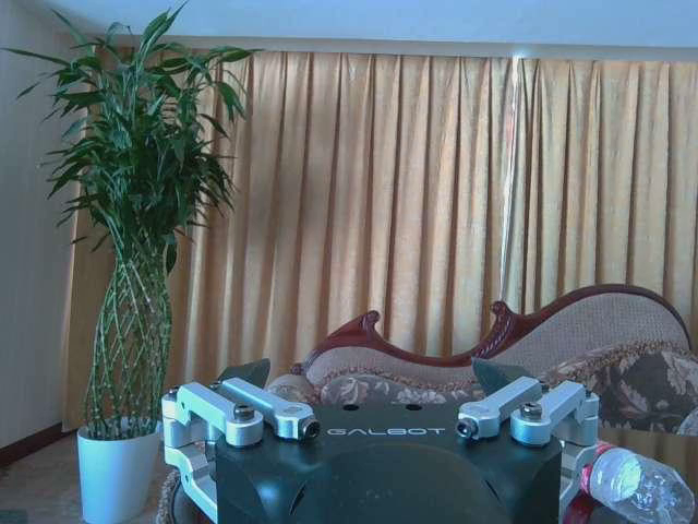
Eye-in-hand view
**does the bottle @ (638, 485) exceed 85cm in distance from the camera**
nope

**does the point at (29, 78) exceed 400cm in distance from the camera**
nope

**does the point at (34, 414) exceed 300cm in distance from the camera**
nope

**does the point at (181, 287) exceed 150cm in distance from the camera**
yep

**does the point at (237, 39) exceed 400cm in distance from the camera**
nope

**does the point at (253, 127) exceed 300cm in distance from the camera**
nope

